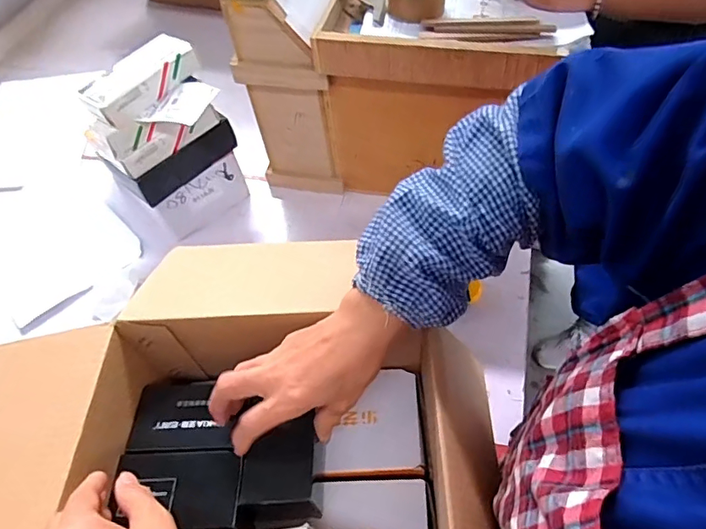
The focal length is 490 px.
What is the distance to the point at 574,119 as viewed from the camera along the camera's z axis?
290 mm

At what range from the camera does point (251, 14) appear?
2.128ft

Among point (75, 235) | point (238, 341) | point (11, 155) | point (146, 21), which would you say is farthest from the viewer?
point (146, 21)

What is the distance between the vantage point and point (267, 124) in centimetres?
79.1

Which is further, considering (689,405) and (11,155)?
(11,155)

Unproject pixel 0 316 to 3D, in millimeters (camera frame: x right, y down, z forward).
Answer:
(-532, 81, 780)

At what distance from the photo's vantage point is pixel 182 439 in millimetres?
406

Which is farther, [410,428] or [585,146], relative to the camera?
[410,428]

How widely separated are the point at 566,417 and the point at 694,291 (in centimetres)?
9.1

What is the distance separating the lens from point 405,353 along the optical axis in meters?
0.485

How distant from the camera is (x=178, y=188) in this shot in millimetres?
772

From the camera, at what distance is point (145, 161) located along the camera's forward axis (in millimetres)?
701

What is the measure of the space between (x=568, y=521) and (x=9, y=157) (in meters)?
1.115

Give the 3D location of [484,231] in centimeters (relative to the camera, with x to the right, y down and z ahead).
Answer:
(9.4, -2.3, 34.1)

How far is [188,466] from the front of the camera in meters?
0.388

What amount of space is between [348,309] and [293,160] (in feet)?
1.725

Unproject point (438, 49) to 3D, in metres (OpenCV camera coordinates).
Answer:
(0.107, -0.264, 0.609)

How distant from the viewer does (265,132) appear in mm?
803

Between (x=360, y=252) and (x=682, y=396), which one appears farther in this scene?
(x=360, y=252)

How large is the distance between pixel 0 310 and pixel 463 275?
0.763 meters

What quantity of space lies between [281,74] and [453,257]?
46.6 cm

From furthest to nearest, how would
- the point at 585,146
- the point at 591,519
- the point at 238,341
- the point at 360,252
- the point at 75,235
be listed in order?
the point at 75,235
the point at 238,341
the point at 360,252
the point at 585,146
the point at 591,519

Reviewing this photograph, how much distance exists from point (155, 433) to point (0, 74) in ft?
3.631
